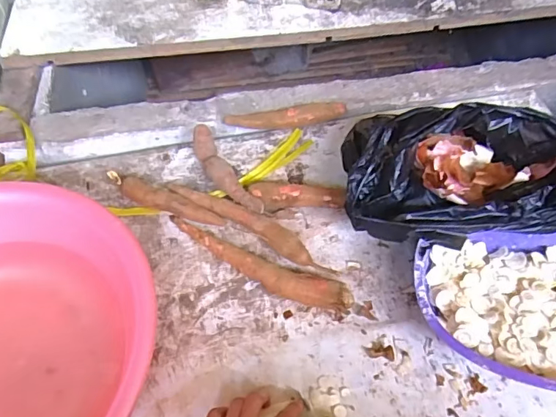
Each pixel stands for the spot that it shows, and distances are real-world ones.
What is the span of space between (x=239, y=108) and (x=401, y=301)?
423 millimetres

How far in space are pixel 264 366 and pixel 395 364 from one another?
0.499ft

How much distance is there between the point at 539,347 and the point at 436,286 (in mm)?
122

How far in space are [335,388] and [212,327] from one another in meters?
0.167

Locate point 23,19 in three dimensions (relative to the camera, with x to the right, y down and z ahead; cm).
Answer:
(-48.9, -36.2, 90.9)

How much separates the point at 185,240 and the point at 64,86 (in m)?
0.486

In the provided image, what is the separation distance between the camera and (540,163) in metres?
0.607

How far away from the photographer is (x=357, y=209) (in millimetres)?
581

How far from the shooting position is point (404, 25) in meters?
0.902

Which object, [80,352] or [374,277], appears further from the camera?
[374,277]

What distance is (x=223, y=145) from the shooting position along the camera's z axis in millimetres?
767

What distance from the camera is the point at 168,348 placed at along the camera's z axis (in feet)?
1.852

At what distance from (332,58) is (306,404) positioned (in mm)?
1488

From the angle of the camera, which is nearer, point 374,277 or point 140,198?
point 374,277

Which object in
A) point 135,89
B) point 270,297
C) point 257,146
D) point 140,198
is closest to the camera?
point 270,297

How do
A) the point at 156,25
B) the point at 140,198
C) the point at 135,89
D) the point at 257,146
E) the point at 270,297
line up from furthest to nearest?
the point at 135,89 → the point at 156,25 → the point at 257,146 → the point at 140,198 → the point at 270,297

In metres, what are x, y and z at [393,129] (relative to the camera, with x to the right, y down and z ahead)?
(0.144, -0.098, 0.582)

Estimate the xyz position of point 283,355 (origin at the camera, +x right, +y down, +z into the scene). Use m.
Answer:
(0.006, 0.173, 0.550)

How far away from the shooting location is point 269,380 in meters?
0.534

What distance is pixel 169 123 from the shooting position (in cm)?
78.5

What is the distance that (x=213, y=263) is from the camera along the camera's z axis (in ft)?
2.082

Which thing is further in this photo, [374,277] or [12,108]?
[12,108]

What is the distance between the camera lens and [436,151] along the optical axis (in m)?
0.642
